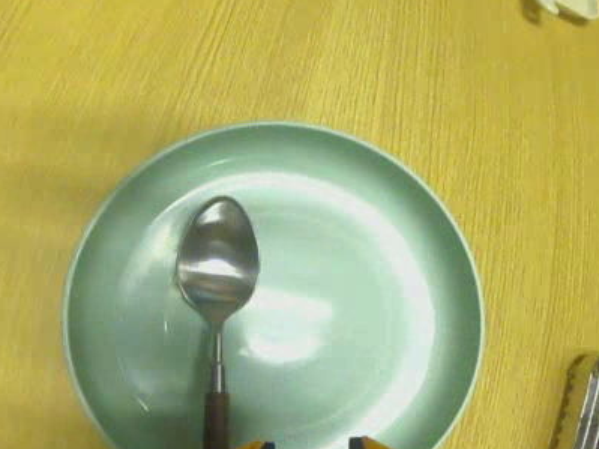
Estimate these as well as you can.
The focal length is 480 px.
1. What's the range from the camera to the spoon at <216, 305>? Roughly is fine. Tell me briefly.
22 centimetres, roughly.
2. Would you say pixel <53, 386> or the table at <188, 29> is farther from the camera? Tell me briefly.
My answer is the table at <188, 29>.
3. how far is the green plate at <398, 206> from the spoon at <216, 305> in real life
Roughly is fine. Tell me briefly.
Straight line: 11 centimetres.
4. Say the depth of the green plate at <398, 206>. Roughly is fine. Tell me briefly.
I'd estimate 25 centimetres.
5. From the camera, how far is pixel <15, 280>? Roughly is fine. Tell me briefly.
About 21 centimetres.
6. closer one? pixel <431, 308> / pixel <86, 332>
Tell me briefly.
Pixel <86, 332> is closer.
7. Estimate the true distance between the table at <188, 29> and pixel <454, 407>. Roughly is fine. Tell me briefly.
It's about 29 centimetres.
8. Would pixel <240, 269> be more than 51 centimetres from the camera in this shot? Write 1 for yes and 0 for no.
0
